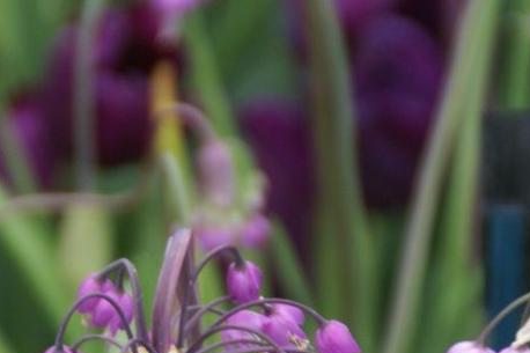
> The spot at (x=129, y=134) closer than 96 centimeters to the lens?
yes
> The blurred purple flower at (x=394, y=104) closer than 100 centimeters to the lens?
yes
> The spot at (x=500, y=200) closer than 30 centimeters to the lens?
no
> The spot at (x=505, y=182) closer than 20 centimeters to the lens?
no
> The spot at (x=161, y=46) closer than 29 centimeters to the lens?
no
